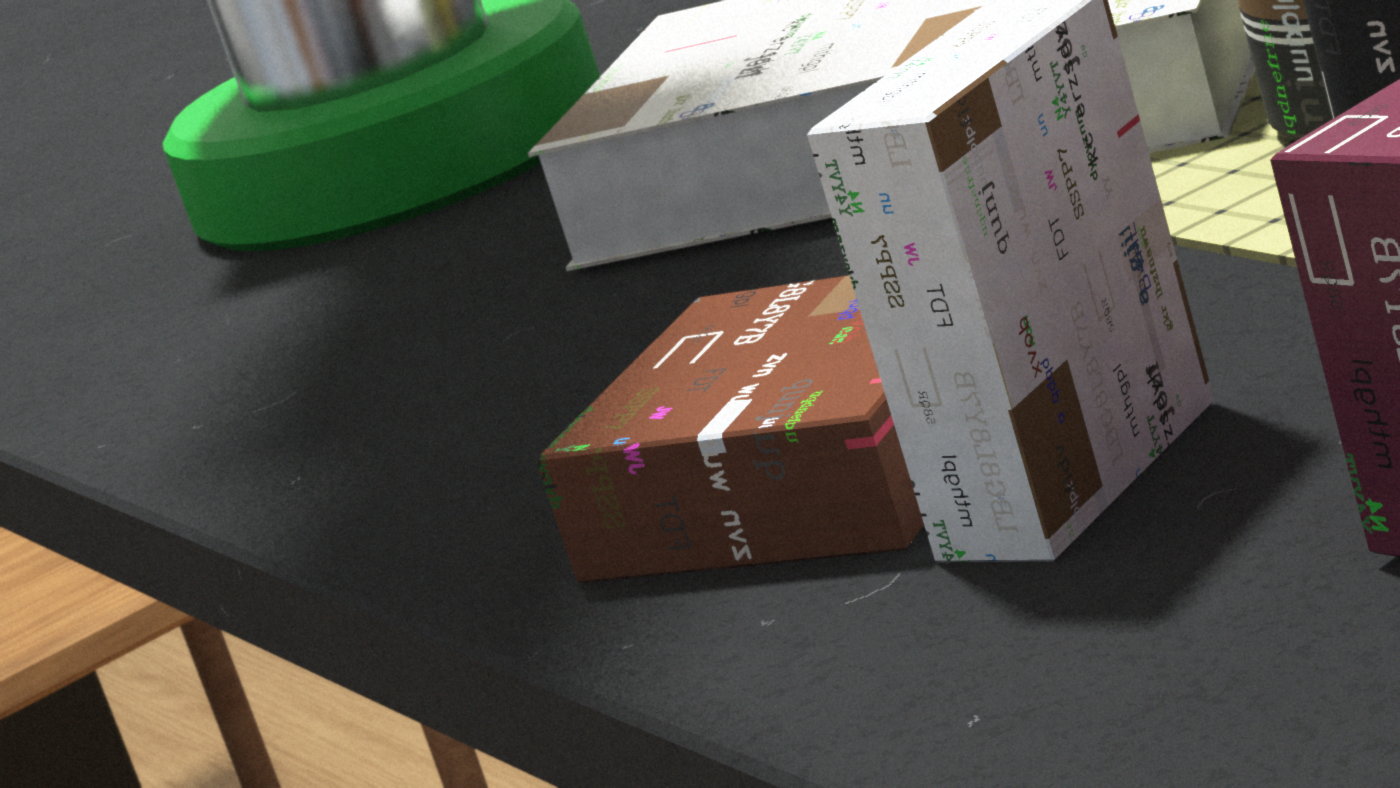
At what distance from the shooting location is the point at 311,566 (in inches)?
27.87

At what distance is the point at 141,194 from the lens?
3.598ft

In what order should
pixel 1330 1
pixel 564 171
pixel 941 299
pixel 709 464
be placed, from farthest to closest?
pixel 564 171 > pixel 1330 1 > pixel 709 464 > pixel 941 299

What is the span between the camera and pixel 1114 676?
0.542 m

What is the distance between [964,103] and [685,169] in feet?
0.867

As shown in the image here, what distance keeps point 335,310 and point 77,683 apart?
1.635 meters

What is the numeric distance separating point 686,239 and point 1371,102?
32.4 centimetres

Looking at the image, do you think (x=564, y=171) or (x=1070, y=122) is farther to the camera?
(x=564, y=171)

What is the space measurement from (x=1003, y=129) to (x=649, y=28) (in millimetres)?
363

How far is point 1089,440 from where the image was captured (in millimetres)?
603

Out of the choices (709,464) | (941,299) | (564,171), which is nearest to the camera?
(941,299)

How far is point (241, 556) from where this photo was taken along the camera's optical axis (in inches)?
28.79

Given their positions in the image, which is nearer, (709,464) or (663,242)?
(709,464)

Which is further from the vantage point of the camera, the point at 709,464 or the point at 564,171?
the point at 564,171

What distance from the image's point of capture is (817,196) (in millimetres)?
827

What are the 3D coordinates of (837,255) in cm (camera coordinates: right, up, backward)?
(3.4, 3.4, -80.3)

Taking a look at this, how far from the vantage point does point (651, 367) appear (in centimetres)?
67.3

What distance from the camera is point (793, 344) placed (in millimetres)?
659

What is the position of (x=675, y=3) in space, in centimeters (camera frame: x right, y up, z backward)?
(-0.8, 13.3, -112.6)

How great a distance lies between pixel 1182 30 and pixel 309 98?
0.981 ft

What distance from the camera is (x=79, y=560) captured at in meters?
0.838

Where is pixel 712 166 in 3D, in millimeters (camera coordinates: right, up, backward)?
(3, 57, -831)

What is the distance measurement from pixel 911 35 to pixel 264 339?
7.62 inches
